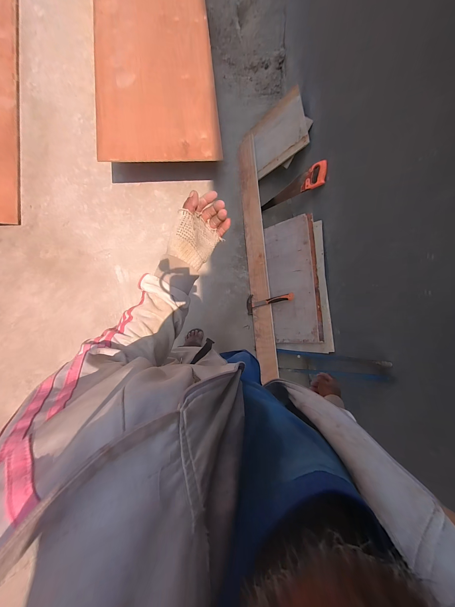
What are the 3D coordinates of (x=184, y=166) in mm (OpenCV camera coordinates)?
(-300, -946, 1570)

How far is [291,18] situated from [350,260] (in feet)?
5.87

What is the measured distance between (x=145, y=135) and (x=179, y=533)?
1.70 metres

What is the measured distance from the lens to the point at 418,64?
80.0 cm

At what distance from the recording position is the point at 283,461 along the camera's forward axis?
0.17 metres

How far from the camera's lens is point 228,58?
5.880 feet

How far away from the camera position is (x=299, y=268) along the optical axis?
1.30 meters

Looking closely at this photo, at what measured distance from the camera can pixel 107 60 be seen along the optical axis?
4.493ft

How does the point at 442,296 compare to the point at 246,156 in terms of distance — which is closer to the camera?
the point at 442,296

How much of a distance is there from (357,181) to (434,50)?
1.366ft

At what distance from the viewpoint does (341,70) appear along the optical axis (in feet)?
3.63

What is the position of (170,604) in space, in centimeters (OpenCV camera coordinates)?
(-2.5, 13.0, 9.8)

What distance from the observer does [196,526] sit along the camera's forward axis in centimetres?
11.7

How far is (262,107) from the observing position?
166.3 centimetres

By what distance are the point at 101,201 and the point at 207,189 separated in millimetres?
716

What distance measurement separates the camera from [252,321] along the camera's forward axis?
1448mm

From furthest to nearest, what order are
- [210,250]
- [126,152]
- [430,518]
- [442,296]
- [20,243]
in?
[20,243]
[126,152]
[442,296]
[210,250]
[430,518]

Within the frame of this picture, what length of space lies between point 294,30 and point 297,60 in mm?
217

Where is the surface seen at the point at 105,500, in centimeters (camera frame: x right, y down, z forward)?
(-5.8, 9.4, 10.8)

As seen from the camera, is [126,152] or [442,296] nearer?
[442,296]

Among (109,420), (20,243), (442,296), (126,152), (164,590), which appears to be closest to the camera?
(164,590)

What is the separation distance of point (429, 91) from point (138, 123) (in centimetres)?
138.6

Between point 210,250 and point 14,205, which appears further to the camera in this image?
point 14,205
